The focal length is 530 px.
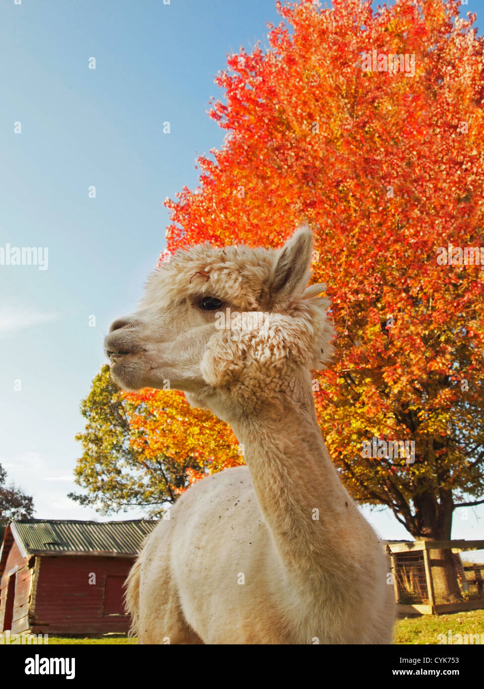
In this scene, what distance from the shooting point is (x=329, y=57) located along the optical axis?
44.4ft

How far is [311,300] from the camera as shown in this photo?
313cm

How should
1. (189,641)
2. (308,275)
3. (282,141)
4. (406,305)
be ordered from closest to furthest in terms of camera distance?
1. (308,275)
2. (189,641)
3. (406,305)
4. (282,141)

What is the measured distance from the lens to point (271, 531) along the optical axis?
2645 millimetres

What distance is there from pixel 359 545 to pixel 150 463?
29.4 metres

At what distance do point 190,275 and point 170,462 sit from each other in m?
26.6

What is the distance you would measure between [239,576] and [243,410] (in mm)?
1023

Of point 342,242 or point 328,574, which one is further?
point 342,242

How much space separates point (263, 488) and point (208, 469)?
10.6 meters

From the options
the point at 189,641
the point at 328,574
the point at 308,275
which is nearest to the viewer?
the point at 328,574

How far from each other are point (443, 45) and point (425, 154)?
173 inches

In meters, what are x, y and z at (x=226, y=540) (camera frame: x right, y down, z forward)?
(-0.10, 1.28, 3.45)

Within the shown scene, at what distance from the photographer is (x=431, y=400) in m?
11.1

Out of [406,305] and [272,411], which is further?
[406,305]

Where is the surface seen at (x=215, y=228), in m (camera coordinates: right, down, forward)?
(-0.60, -2.64, 12.01)

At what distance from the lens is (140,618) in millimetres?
4309

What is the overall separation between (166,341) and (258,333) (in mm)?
532

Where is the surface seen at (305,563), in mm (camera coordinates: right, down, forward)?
(301, 1037, 2504)

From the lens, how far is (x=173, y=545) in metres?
4.23

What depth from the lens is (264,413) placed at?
273cm

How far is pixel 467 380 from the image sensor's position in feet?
38.4

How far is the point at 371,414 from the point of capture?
32.5 ft

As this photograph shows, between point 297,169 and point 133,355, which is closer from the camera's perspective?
point 133,355
